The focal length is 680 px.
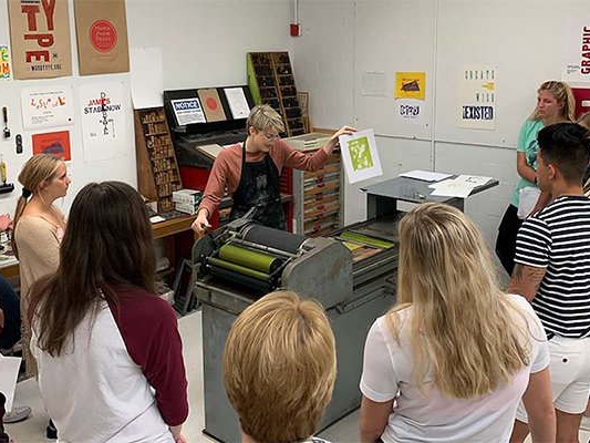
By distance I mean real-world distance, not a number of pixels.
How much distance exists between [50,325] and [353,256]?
188 centimetres

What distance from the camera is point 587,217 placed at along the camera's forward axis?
243 centimetres

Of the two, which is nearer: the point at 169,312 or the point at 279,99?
the point at 169,312

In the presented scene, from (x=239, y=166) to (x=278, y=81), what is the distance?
2.41 metres

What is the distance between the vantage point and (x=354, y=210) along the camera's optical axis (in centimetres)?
633

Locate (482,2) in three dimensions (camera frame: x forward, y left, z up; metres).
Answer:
(5.20, -1.42, 1.65)

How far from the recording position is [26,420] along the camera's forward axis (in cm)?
379

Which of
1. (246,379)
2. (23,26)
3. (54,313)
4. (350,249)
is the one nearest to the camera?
(246,379)

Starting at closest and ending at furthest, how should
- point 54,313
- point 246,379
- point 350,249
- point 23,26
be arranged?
point 246,379
point 54,313
point 350,249
point 23,26

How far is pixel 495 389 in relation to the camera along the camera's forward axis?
5.81 ft

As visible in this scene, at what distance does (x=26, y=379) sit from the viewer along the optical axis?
4.25m

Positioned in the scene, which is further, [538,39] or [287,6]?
[287,6]

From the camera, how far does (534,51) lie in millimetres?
5026

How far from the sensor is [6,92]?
4.45m

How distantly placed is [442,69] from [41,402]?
12.6ft

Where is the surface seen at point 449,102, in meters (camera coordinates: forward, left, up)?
(5.53, -1.25, 0.96)

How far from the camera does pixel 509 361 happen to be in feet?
5.80

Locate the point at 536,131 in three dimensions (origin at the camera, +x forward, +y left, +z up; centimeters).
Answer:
(477, -167, 63)

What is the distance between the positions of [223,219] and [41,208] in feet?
7.05

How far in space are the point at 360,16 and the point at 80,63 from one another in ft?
8.09

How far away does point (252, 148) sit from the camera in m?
4.07

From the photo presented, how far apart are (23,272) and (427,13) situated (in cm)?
378
